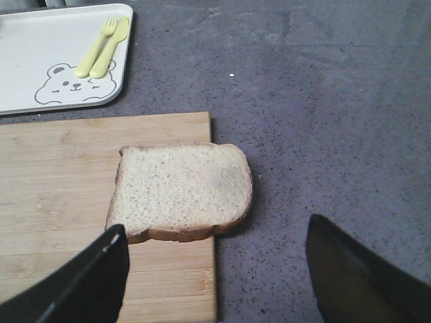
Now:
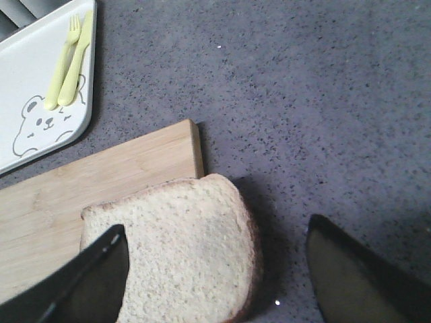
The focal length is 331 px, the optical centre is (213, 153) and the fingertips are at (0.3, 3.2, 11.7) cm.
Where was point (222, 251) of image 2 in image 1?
[231, 186]
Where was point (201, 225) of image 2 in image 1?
[217, 170]
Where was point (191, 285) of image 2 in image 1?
[207, 202]
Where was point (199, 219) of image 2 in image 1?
[215, 167]
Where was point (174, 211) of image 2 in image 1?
[197, 160]
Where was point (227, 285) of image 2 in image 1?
[232, 205]
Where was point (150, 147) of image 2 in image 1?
[175, 122]
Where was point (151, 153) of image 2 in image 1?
[175, 125]
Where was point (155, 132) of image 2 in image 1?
[180, 114]
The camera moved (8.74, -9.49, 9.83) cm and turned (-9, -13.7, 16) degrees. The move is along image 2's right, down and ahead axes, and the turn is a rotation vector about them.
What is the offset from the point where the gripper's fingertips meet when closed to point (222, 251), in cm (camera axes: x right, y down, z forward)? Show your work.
In image 1: (231, 186)
Lens distortion: small
Without the rotation = (231, 186) rotated by (9, 13.7, -16) degrees = (314, 117)
Disparity in y = 117 − 251 = -134 px
Pixels from centre = 117 − 153 = -36 px
Depth = (focal length × move down − pixels from centre × move ahead) / disparity = (331 × (-9.49) − (-36) × 9.83) / (-134) = (-3141.19 − (-353.88)) / (-134) = -2787.31 / (-134) = 20.8 cm
Right of the camera = (x − centre x) × depth / focal length = (222 − 213) × 20.8 / 331 = 0.6 cm
Down from the camera = (y − centre y) × depth / focal length = (251 − 153) × 20.8 / 331 = 6.2 cm
From the fingertips = (right, down, depth) − fingertips = (0.6, 6.2, 20.8) − (0.3, 3.2, 11.7) = (0.3, 3.0, 9.1) cm
Between the fingers? no
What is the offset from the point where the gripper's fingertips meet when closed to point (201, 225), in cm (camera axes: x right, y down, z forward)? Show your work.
In image 1: (217, 170)
Lens distortion: small
Without the rotation = (217, 170) rotated by (9, 13.7, -16) degrees = (295, 105)
Disparity in y = 105 − 225 = -120 px
Pixels from centre = 105 − 153 = -48 px
Depth = (focal length × move down − pixels from centre × move ahead) / disparity = (331 × (-9.49) − (-48) × 9.83) / (-120) = (-3141.19 − (-471.84)) / (-120) = -2669.35 / (-120) = 22.2 cm
Right of the camera = (x − centre x) × depth / focal length = (201 − 213) × 22.2 / 331 = -0.8 cm
Down from the camera = (y − centre y) × depth / focal length = (225 − 153) × 22.2 / 331 = 4.8 cm
From the fingertips = (right, down, depth) − fingertips = (-0.8, 4.8, 22.2) − (0.3, 3.2, 11.7) = (-1.1, 1.6, 10.5) cm
Between the fingers? no
